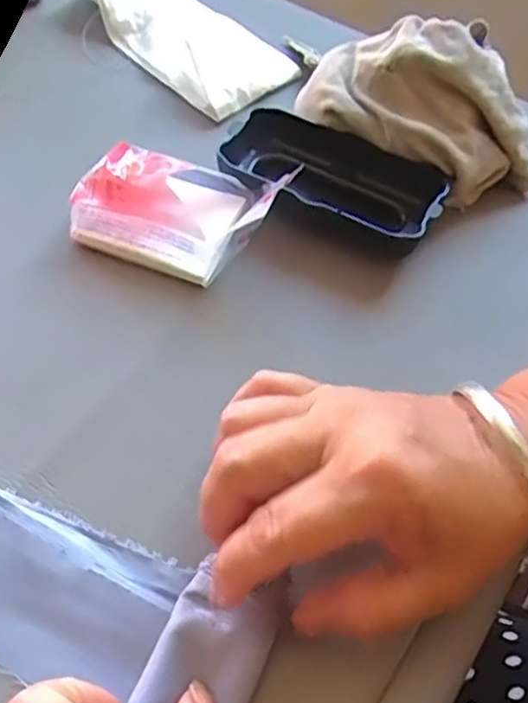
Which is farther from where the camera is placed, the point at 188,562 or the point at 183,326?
the point at 183,326

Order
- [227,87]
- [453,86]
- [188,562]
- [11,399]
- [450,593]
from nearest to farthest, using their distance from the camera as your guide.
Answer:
[450,593] → [188,562] → [11,399] → [453,86] → [227,87]

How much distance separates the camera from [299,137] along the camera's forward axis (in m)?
0.37

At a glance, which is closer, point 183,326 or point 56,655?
point 56,655

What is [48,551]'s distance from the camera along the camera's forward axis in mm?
252

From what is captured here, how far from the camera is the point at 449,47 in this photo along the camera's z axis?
34.3 cm

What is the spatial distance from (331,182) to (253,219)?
6.4cm

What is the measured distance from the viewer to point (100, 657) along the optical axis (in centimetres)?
23.9

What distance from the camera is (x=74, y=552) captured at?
0.25 m

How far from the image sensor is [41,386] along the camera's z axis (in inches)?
11.97

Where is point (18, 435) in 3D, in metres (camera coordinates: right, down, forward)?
(-0.104, 0.036, 0.289)

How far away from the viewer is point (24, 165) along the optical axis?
0.38m

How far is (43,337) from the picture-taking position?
319 millimetres

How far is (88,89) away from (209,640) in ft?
1.07

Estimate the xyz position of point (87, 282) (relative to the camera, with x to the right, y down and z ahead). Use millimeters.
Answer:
(-85, -33, 335)

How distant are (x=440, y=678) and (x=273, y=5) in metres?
0.41

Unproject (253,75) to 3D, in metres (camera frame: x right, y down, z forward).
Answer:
(-0.006, -0.161, 0.412)

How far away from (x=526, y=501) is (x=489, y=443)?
0.02 m

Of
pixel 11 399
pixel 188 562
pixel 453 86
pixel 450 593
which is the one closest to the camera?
pixel 450 593

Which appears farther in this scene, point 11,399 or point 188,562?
point 11,399

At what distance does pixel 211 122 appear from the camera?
1.323 ft

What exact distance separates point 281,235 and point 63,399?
13.6 centimetres

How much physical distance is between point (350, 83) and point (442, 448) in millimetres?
222
